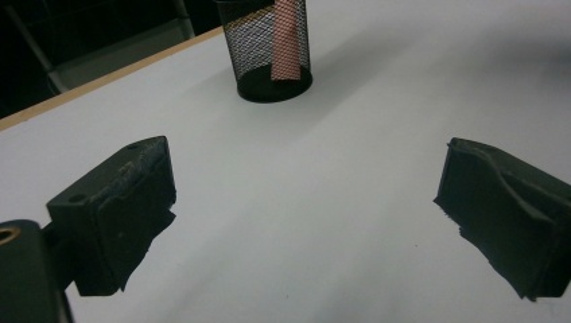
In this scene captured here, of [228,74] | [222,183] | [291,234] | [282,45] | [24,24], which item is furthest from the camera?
[24,24]

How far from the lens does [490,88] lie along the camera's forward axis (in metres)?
0.267

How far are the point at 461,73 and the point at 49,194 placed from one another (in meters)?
0.389

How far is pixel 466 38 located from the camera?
35.5 centimetres

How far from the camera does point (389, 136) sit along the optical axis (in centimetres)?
23.2

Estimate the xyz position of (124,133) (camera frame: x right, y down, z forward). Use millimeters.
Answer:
(-159, -28, 288)

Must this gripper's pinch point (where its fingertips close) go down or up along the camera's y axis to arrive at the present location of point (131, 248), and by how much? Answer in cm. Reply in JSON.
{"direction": "down", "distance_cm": 2.6}

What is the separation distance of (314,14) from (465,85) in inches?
12.74

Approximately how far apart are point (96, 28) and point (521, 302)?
1895 millimetres

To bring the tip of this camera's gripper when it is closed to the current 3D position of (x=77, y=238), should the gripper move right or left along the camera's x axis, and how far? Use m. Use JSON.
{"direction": "left", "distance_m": 0.049}

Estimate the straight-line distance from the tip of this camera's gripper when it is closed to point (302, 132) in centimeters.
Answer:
14.5

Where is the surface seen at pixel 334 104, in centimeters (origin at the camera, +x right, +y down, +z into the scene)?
(4.7, -5.5, 28.0)

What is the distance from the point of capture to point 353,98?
282 millimetres

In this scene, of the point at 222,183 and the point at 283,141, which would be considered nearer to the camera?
the point at 222,183

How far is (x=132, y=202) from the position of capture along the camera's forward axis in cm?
7.2

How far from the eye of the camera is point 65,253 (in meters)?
0.060

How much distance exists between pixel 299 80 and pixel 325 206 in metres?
0.158

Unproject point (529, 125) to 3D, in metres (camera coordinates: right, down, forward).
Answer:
(0.186, -0.027, 0.221)

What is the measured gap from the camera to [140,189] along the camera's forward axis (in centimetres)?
7.5

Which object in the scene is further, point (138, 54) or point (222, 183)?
point (138, 54)

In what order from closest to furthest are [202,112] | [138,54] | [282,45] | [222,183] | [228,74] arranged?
[222,183], [282,45], [202,112], [228,74], [138,54]

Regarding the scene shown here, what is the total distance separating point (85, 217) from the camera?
0.195ft

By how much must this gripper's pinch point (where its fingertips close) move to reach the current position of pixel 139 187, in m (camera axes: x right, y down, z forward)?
(-0.042, 0.011, -0.033)

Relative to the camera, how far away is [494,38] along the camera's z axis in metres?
0.345

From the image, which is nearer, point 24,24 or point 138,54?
point 24,24

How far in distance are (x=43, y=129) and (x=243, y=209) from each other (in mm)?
276

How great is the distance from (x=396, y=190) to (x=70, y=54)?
1.763 m
